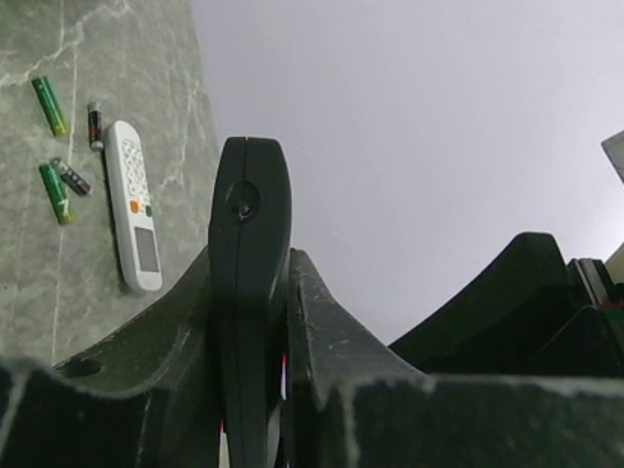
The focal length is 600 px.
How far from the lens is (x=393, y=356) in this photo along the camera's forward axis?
0.086 metres

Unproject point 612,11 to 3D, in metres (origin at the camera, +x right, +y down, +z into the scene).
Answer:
(0.419, -0.310, 0.819)

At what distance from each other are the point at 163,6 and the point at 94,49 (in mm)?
259

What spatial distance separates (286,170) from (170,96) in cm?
63.3

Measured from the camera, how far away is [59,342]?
1.231 feet

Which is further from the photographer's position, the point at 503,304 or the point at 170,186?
the point at 170,186

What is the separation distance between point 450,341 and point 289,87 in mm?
739

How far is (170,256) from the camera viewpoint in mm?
590

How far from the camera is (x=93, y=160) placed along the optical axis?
18.48 inches

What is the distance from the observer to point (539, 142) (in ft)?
2.701

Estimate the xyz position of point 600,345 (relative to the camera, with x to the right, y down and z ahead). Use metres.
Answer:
(0.076, 0.029, 0.163)

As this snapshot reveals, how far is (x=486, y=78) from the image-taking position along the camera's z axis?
2.754ft

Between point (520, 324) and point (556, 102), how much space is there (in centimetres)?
73.2

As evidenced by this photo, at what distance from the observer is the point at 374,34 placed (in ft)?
2.848

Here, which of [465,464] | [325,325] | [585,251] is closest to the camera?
[465,464]

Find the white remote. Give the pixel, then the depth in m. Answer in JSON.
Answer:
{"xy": [132, 204], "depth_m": 0.472}

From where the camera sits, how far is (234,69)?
896 millimetres

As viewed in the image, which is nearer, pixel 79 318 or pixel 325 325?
pixel 325 325
